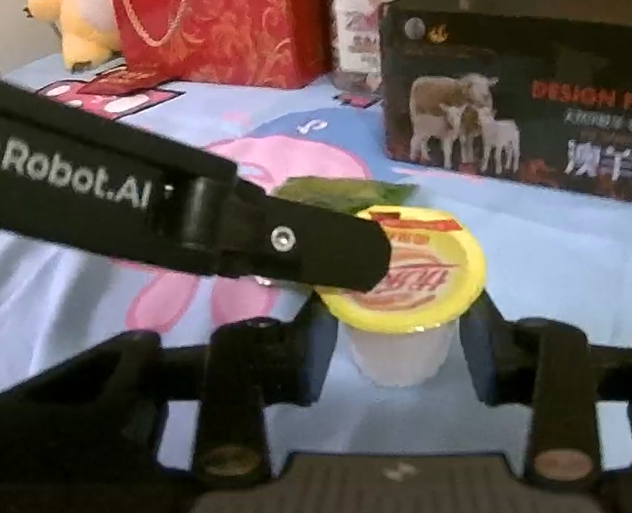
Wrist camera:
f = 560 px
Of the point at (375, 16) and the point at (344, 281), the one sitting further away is the point at (375, 16).
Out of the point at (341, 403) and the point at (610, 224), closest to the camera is the point at (341, 403).
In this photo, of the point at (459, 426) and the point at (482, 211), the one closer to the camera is the point at (459, 426).
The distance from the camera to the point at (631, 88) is 20.4 cm.
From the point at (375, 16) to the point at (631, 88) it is 20.4 cm.
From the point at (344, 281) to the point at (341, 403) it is 6.9 cm.
